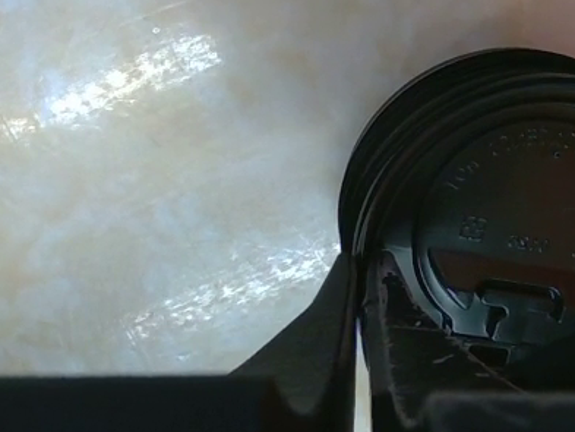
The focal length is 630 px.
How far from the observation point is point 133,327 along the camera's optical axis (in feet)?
0.694

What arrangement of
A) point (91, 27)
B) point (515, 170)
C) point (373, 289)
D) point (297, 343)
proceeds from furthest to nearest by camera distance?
point (91, 27) → point (515, 170) → point (373, 289) → point (297, 343)

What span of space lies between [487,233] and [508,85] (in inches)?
1.46

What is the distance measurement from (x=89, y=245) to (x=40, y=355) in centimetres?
4.4

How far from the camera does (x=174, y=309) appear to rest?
20.9 centimetres

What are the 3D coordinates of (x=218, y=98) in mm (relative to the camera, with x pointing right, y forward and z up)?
(-19, 181, 33)

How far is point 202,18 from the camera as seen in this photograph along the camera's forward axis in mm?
171

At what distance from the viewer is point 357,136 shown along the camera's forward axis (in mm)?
185

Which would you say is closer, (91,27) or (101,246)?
(91,27)

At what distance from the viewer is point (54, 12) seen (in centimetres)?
17.1

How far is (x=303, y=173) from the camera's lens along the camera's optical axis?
190mm

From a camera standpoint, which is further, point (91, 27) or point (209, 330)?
point (209, 330)

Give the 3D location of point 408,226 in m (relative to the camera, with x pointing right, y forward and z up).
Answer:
(0.030, 0.155, -0.002)

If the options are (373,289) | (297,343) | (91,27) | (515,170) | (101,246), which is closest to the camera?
(297,343)

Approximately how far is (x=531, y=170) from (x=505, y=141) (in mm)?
10

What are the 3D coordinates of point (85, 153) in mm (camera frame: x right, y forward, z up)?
(-57, 187, 18)

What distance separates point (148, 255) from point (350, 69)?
8.4 centimetres

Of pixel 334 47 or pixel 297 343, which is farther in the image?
pixel 334 47

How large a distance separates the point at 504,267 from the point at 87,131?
120mm

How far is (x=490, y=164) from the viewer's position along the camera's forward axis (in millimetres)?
151

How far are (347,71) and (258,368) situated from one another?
0.113 metres

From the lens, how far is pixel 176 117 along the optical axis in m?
0.183

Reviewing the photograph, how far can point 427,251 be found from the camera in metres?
0.157
